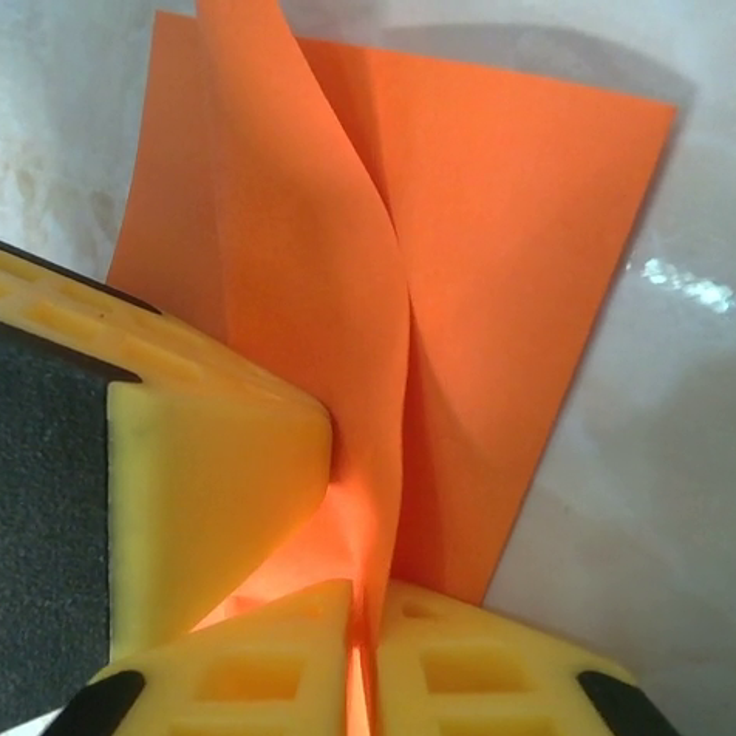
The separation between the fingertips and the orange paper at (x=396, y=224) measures 6 centimetres.
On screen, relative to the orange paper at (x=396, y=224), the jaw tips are lower.
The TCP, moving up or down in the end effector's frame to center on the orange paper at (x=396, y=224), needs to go 6 centimetres up.
